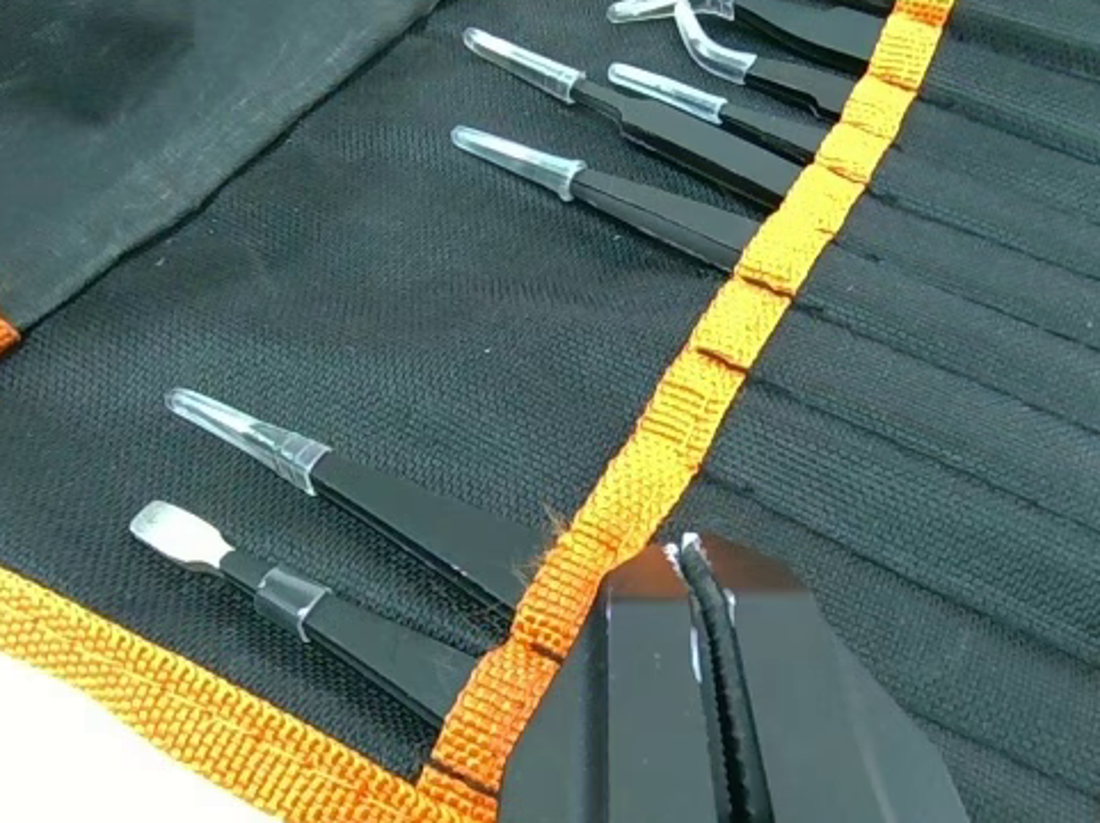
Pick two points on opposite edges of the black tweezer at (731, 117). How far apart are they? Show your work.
True span ≈ 4.1 cm
Opposite edges: (608, 76), (817, 146)
Span in the image = √((817 − 608)² + (146 − 76)²) = 220 px
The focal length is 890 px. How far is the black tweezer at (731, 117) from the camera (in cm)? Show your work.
Distance = focal length × true span ÷ span in the image = 890 × 4.1 ÷ 220 = 16.6 cm
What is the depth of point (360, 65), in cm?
16.3
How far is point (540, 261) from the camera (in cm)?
14.5
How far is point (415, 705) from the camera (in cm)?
10.4
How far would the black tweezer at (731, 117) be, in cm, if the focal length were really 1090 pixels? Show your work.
Distance = focal length × true span ÷ span in the image = 1090 × 4.1 ÷ 220 = 20.3 cm
